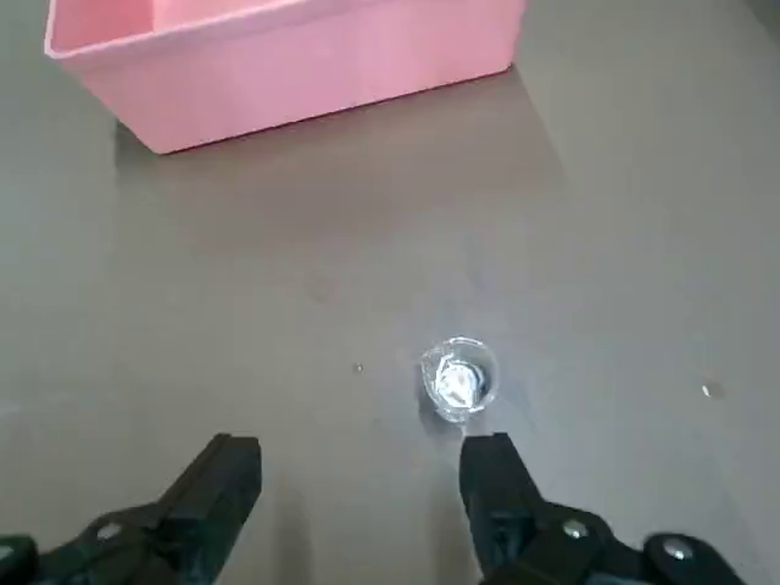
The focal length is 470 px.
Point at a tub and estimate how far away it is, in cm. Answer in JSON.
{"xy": [282, 61], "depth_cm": 32.0}
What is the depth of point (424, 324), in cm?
29.9
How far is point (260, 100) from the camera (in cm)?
34.8
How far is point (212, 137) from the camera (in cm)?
37.2
